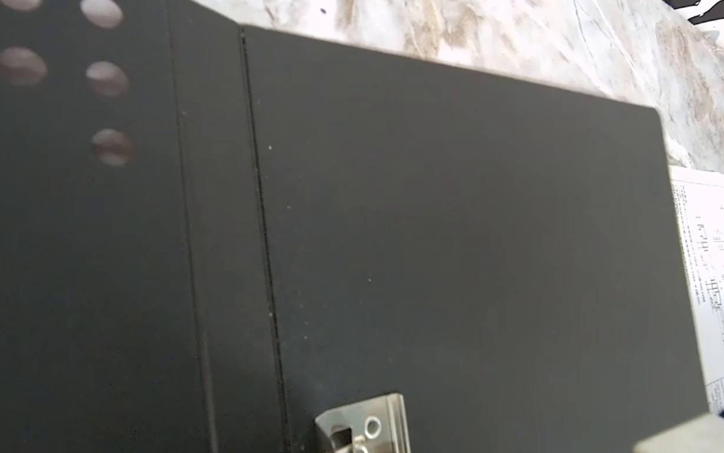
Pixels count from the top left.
Of the surface at (76, 72) and the surface at (565, 442), the more remote from the camera is the surface at (565, 442).
Going straight from the surface at (513, 305) to the surface at (345, 292) covers 0.069 m.
Out of the surface at (513, 305) and the surface at (345, 292), the one further from the camera is the surface at (513, 305).
The direct distance between the surface at (76, 72) and the surface at (565, 442) works out to 0.183 m.
The surface at (185, 199) lies at roughly 0.093 m from the camera.
The surface at (95, 83) lies at a distance from the surface at (146, 387) of about 0.065 m.
The z-distance from the camera to the surface at (146, 387) is 0.080 m.
The estimated depth of the surface at (95, 83) from the camera is 0.089 m.
